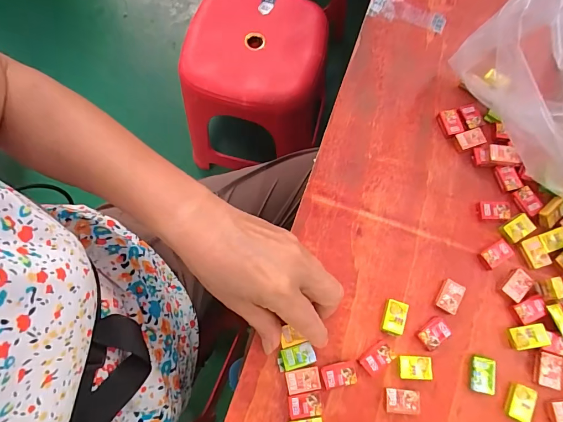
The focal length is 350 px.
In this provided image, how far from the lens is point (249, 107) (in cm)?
70.4

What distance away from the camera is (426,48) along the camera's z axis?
1.192 feet

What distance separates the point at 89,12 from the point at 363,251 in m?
1.406

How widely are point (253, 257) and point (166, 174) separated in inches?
3.61

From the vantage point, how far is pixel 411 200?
1.046 feet

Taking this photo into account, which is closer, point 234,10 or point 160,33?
point 234,10

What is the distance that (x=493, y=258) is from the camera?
298 millimetres

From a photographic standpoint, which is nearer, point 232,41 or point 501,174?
point 501,174

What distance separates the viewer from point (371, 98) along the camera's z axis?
1.131 feet

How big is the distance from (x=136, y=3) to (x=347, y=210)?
122.7 centimetres

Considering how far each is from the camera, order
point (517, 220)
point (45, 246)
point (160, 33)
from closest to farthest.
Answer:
point (45, 246), point (517, 220), point (160, 33)

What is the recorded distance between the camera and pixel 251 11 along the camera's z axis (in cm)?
73.5

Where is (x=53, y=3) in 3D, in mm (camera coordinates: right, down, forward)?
(-829, -758, 1273)

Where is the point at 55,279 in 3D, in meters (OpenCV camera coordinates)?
(-0.137, 0.041, 0.212)

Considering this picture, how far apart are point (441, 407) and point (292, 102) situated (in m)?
0.559

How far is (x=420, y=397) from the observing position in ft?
0.897

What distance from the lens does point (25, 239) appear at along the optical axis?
8.15 inches

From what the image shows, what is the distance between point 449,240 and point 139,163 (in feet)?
0.875

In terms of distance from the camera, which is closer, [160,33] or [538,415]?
[538,415]

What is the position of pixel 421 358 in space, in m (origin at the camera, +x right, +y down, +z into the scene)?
(0.111, 0.117, 0.277)

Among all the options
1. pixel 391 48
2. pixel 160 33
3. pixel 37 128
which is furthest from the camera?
pixel 160 33

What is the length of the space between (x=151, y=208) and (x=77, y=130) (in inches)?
3.45

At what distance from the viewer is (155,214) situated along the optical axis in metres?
0.240
